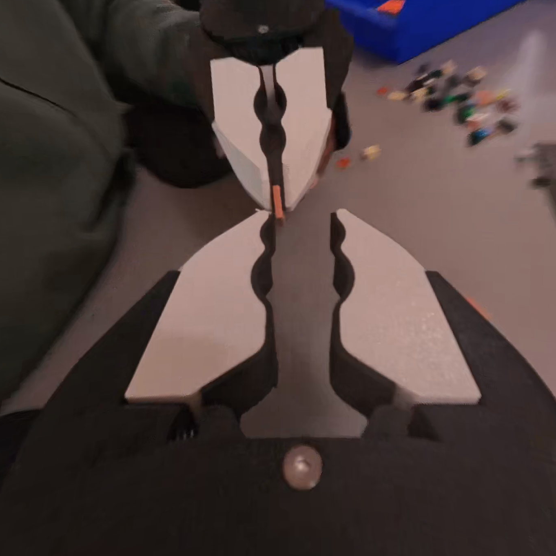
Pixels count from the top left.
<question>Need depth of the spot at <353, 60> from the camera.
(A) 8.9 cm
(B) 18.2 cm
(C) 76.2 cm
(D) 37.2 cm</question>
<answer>D</answer>
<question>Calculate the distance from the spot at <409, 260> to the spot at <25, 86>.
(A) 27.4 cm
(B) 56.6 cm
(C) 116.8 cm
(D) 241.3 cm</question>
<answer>A</answer>
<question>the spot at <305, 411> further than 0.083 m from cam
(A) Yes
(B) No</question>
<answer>A</answer>
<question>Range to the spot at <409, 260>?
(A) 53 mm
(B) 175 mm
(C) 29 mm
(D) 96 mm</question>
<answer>D</answer>
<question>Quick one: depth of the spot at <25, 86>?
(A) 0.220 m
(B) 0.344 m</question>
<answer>A</answer>
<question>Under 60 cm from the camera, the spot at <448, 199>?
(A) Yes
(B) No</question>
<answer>A</answer>
